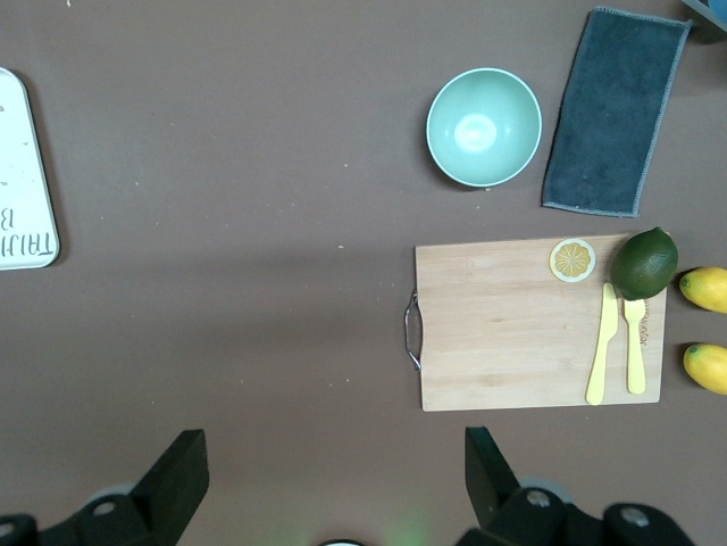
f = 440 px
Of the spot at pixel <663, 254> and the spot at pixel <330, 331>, the spot at pixel <663, 254> is higher.
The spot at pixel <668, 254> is 73 mm above the table.
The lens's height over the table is 592 mm.
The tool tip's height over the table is 443 mm.
